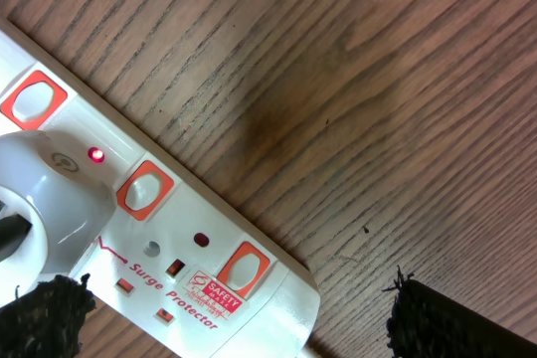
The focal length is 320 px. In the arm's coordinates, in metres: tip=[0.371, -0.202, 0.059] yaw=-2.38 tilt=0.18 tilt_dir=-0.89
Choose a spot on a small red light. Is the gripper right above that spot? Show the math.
Small red light: pixel (95, 153)
Where the gripper would land: (240, 230)
Offset right in the image ≈ -0.058 m
Offset up in the image ≈ 0.035 m
Image right, in the arm's axes = (cos(yaw), sin(yaw)) = (cos(-2.38), sin(-2.38)) = (-0.724, -0.690)
Image up, in the arm's axes = (-sin(yaw), cos(yaw)) = (0.690, -0.724)
Move = offset right · image right + offset up · image up = -0.058 · (-0.724, -0.690) + 0.035 · (0.690, -0.724) = (0.066, 0.015) m
New position = tip + move = (0.371, -0.202) + (0.066, 0.015) = (0.437, -0.187) m
Distance to move = √(0.066² + 0.015²) = 0.068 m
Lined up (within 0.02 m)? 0.068 ≥ 0.02, so no
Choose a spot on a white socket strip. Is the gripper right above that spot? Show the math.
White socket strip: pixel (192, 273)
Where the gripper would land: (240, 230)
Offset right in the image ≈ -0.021 m
Offset up in the image ≈ -0.017 m
Image right, in the arm's axes = (cos(yaw), sin(yaw)) = (cos(-2.38), sin(-2.38)) = (-0.724, -0.690)
Image up, in the arm's axes = (-sin(yaw), cos(yaw)) = (0.690, -0.724)
Move = offset right · image right + offset up · image up = -0.021 · (-0.724, -0.690) + (-0.017) · (0.690, -0.724) = (0.003, 0.027) m
New position = tip + move = (0.371, -0.202) + (0.003, 0.027) = (0.374, -0.175) m
Distance to move = √(0.003² + 0.027²) = 0.027 m
Lined up (within 0.02 m)? 0.027 ≥ 0.02, so no
